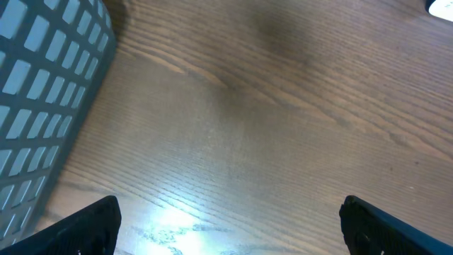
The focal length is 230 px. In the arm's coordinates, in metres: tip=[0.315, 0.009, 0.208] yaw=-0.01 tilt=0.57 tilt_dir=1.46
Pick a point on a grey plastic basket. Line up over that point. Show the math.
Grey plastic basket: pixel (57, 37)
Spot straight below the gripper: (217, 169)
Error right in the picture: about -0.140 m
Error up in the picture: about 0.120 m
Picture right, in the arm's axes = (cos(yaw), sin(yaw)) = (cos(-0.01), sin(-0.01)) = (1.000, -0.010)
Picture up, in the arm's axes = (-sin(yaw), cos(yaw)) = (0.010, 1.000)
Move = error right * picture right + error up * picture up = -0.140 * (1.000, -0.010) + 0.120 * (0.010, 1.000) = (-0.139, 0.121) m
New position = tip + move = (0.315, 0.009) + (-0.139, 0.121) = (0.176, 0.130) m
Distance to move = sqrt((-0.139)^2 + 0.121^2) = 0.184 m
Lined up before the move (within 0.02 m)? 0.184 >= 0.02, so no
